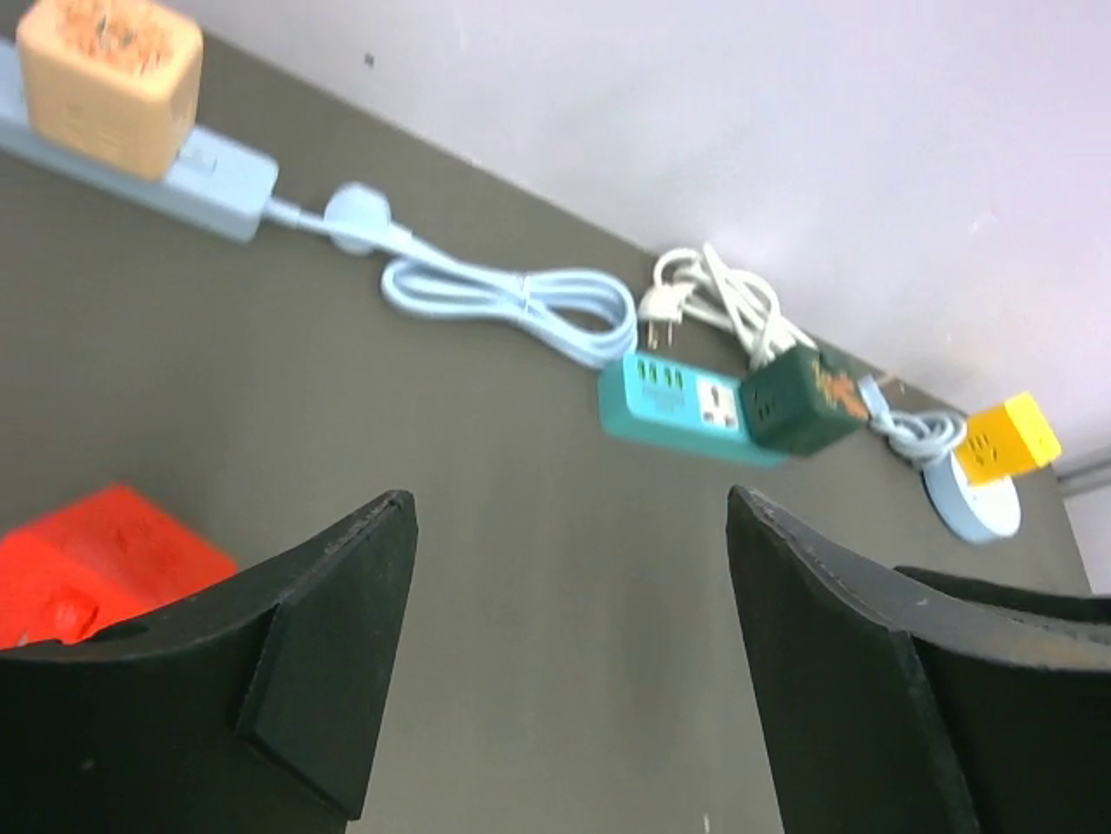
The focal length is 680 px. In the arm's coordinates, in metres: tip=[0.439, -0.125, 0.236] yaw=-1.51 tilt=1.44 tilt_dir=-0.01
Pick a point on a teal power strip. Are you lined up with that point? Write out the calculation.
Teal power strip: pixel (657, 400)
Where the gripper would land if lowered straight down: (331, 670)
Gap right in the image: about 0.167 m
Gap up in the image: about 0.181 m
Image right, in the arm's axes = (cos(yaw), sin(yaw)) = (cos(-1.51), sin(-1.51)) = (0.061, -0.998)
Image up, in the arm's axes = (-sin(yaw), cos(yaw)) = (0.998, 0.061)
Move = gap right * image right + gap up * image up = 0.167 * (0.061, -0.998) + 0.181 * (0.998, 0.061) = (0.191, -0.156) m
New position = tip + move = (0.439, -0.125) + (0.191, -0.156) = (0.630, -0.281) m
Distance to move = sqrt(0.191^2 + (-0.156)^2) = 0.247 m
Lined up (within 0.02 m)? 0.247 >= 0.02, so no
